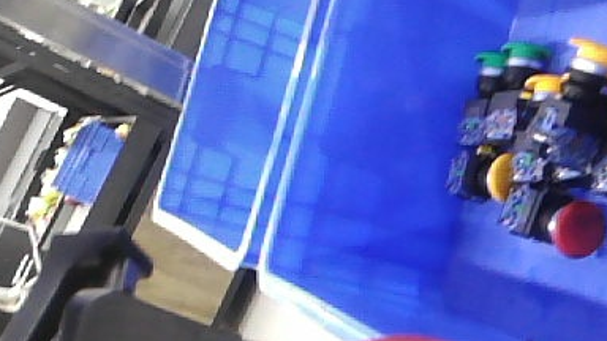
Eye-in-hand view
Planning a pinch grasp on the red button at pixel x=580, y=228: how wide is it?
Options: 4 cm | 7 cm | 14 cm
4 cm
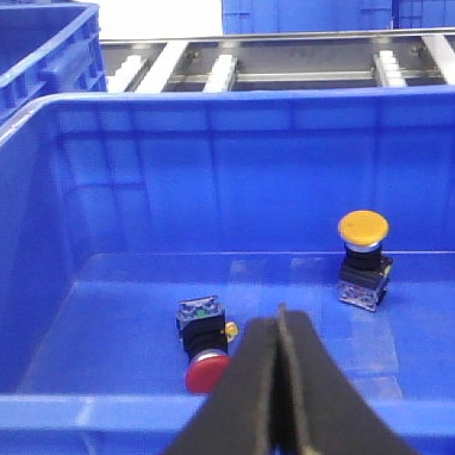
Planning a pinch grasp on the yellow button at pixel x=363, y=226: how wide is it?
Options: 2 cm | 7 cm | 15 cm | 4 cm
4 cm
